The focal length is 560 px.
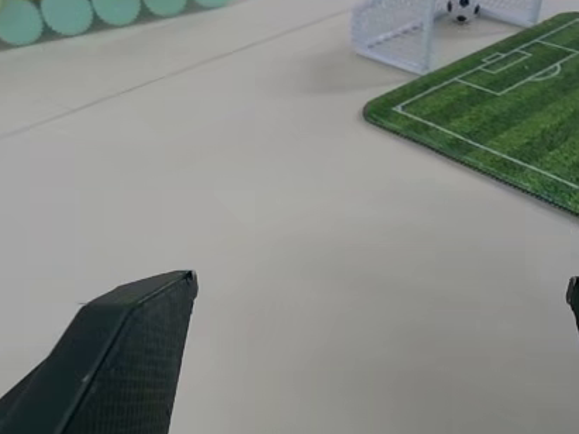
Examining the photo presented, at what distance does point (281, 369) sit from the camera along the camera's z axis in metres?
0.154

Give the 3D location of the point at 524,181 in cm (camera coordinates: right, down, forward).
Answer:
(9.2, -1.4, 21.2)

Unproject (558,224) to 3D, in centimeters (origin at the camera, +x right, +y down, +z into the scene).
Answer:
(9.6, 0.3, 19.2)

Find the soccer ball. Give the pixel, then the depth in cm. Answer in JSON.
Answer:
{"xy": [464, 6], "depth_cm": 37.6}

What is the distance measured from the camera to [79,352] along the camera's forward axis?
0.069 m

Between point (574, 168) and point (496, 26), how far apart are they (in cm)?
18.3

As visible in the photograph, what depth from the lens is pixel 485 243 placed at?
19.0cm

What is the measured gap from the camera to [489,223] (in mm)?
199

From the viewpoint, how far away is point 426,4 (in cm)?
28.4

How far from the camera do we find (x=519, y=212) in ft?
0.659

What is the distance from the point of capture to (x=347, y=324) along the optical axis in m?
0.165

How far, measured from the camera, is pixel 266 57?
36.2 cm

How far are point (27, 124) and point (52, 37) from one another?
166 millimetres

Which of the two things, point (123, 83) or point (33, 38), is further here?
point (33, 38)

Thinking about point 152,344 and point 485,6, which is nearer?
point 152,344

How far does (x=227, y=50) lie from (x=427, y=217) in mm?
226

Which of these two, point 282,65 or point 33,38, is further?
point 33,38

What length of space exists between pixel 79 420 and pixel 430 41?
0.279m
